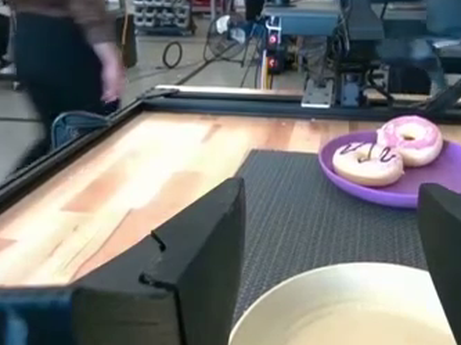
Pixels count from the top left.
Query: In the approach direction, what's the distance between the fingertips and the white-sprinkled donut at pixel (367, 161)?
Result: 37.6 centimeters.
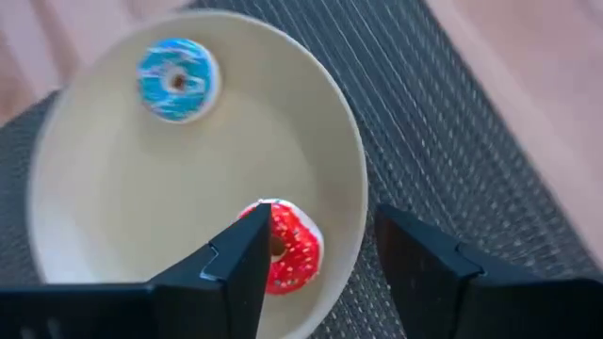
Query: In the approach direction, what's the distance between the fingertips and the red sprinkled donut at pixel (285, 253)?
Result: 3.0 centimeters.
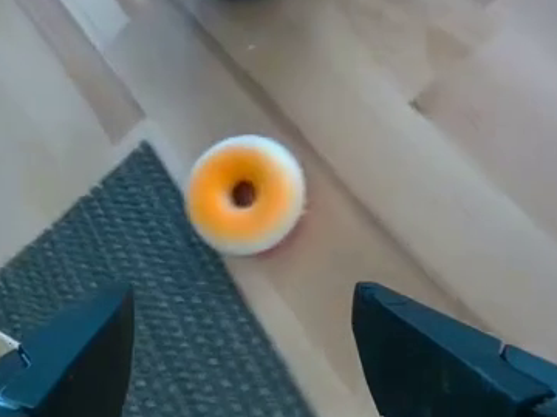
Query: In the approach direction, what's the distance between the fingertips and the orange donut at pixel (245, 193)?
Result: 10.1 centimeters.
